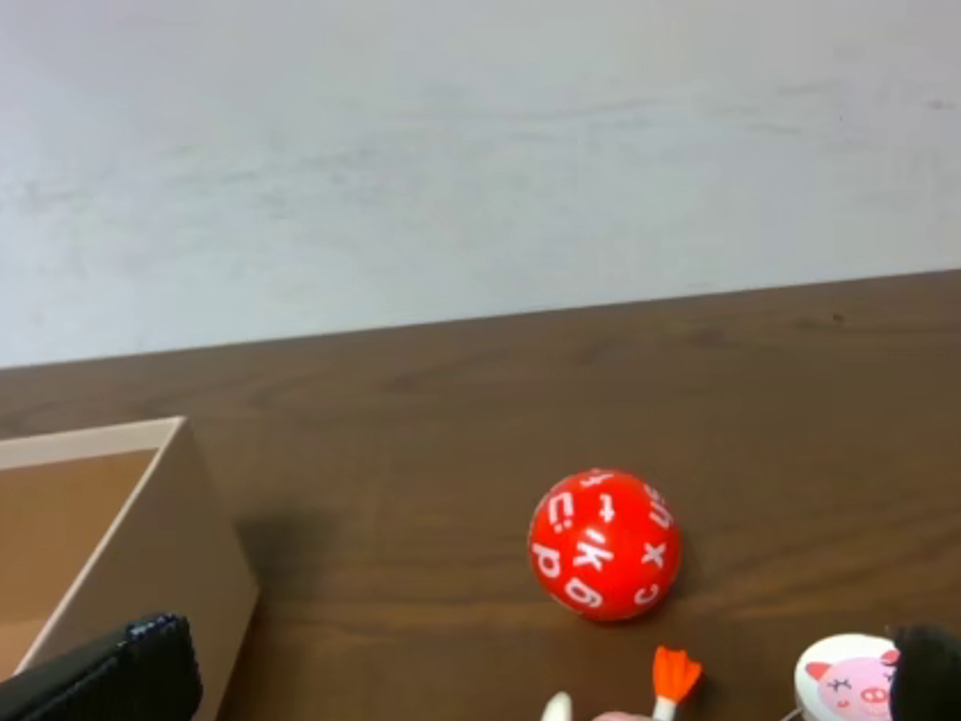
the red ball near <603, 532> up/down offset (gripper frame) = Down by 9.0 centimetres.
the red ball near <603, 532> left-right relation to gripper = Right.
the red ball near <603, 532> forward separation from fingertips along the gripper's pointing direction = 16.7 centimetres.
